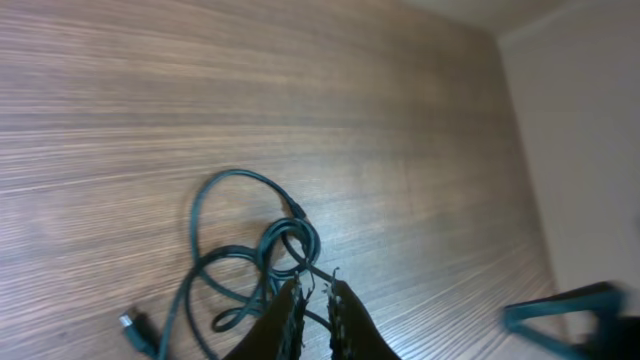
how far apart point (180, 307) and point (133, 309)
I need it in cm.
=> approx 3.8 cm
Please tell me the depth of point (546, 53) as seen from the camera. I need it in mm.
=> 747 mm or so.
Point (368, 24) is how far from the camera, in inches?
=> The depth is 20.5 in.
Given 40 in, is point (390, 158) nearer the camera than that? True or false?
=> true
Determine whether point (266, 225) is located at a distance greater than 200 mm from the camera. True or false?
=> true
